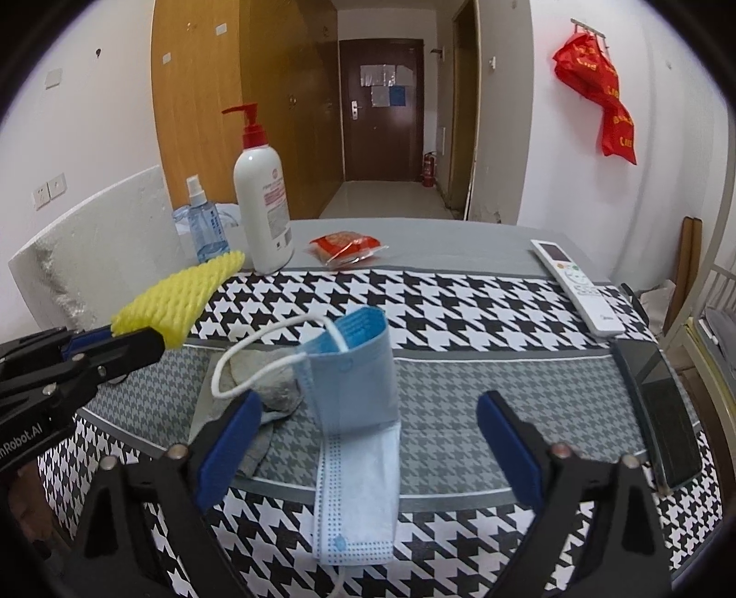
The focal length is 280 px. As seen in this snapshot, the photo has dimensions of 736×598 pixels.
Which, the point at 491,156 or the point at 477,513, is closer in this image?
the point at 477,513

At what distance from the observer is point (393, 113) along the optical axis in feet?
9.473

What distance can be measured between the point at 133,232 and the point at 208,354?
146 millimetres

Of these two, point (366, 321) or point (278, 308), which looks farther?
point (278, 308)

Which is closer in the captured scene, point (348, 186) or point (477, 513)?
point (477, 513)

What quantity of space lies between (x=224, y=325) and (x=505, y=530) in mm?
282

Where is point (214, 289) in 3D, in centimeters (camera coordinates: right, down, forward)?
(-8.3, -1.3, 13.7)

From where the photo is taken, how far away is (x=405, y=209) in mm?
2604

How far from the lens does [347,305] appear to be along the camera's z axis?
0.269 m

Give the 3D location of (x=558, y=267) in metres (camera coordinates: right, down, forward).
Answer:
(0.234, -0.056, 0.286)

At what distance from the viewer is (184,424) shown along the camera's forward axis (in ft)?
0.546

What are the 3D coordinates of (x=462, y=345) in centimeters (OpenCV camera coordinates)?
(7.8, 2.6, 22.4)

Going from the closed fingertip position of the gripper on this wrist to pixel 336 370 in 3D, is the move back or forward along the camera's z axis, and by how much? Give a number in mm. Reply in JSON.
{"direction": "back", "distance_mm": 27}

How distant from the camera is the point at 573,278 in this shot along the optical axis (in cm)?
26.4

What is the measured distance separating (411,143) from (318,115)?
1497mm

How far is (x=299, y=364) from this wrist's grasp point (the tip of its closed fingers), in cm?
4.3

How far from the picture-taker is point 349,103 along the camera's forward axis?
2.834m

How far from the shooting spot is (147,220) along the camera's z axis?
0.212 meters

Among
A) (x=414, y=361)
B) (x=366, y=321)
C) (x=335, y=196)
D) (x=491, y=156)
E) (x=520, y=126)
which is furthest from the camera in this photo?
(x=335, y=196)

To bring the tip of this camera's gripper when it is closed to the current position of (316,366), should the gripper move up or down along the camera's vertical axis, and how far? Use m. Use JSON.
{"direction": "up", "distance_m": 0.018}

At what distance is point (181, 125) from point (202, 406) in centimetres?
157.0

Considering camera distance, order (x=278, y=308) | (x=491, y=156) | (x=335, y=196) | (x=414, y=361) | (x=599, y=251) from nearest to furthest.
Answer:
(x=414, y=361) → (x=278, y=308) → (x=599, y=251) → (x=491, y=156) → (x=335, y=196)

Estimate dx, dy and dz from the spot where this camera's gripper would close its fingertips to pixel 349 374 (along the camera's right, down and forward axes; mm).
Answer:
(-8, -13, -22)

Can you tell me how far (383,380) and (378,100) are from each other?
3784mm

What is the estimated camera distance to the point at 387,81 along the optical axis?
8.542 feet

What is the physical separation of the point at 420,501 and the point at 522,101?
1.423 metres

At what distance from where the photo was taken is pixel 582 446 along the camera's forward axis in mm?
139
